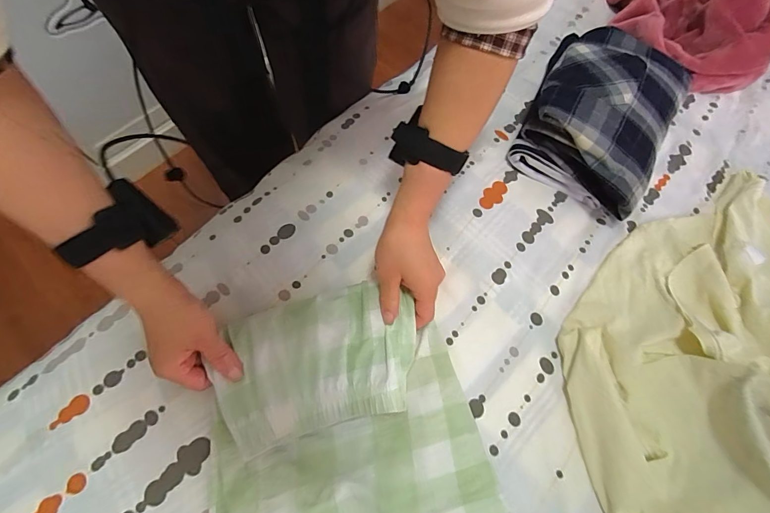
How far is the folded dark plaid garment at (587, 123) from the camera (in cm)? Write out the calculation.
Edges: (639, 40), (568, 193)
Actual span ≈ 22.7 cm
Apparent span = √((639 - 568)² + (193 - 40)²) = 169 px
Focal length ≈ 380 px
Distance from the camera = focal length × actual span / apparent span = 380 × 22.7 / 169 = 51.0 cm
